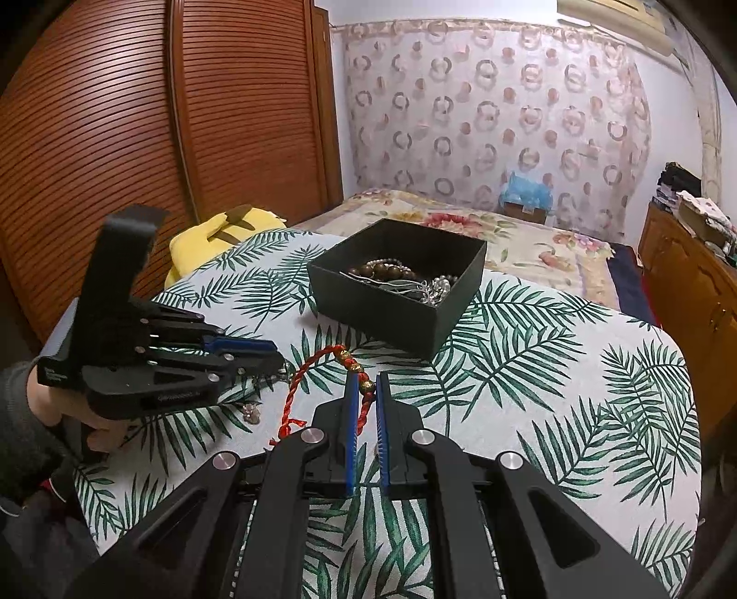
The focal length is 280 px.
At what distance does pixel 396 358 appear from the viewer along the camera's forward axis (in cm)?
23.0

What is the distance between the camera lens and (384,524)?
0.128 meters

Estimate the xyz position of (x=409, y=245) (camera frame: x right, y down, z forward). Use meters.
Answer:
(0.049, -0.075, 0.320)

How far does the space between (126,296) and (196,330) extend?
9.1 cm

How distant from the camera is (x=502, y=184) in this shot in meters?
1.734

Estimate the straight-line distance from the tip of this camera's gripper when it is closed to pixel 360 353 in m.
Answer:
0.109

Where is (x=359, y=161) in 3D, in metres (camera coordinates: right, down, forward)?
(-0.071, -1.256, 2.166)

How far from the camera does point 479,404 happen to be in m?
0.187

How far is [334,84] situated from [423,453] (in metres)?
2.509

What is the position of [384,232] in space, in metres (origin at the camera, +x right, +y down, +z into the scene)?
(0.021, -0.093, 0.328)

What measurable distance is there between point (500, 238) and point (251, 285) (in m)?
1.033

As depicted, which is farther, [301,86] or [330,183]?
[330,183]

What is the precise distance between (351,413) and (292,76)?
1384 mm

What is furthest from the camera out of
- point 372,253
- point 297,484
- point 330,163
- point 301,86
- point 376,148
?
point 376,148

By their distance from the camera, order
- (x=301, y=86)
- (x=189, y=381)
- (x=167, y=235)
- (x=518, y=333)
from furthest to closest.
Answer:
1. (x=301, y=86)
2. (x=167, y=235)
3. (x=518, y=333)
4. (x=189, y=381)

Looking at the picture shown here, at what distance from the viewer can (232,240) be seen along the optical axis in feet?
2.243

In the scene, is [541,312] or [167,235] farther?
[167,235]

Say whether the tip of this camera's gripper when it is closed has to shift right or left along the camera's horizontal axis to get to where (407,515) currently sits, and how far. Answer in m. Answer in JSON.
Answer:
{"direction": "right", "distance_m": 0.022}

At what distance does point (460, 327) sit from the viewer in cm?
25.2

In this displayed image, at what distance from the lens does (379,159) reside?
81.55 inches

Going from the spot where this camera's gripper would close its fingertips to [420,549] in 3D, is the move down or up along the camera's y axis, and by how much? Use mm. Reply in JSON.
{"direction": "down", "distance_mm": 95}

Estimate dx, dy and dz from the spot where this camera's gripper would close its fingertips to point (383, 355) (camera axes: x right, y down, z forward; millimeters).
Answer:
(12, 0, 106)

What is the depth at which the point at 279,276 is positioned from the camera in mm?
352

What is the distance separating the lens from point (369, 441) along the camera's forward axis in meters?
0.174

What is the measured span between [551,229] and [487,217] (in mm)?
334

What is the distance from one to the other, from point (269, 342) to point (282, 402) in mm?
49

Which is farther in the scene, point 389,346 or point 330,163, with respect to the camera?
point 330,163
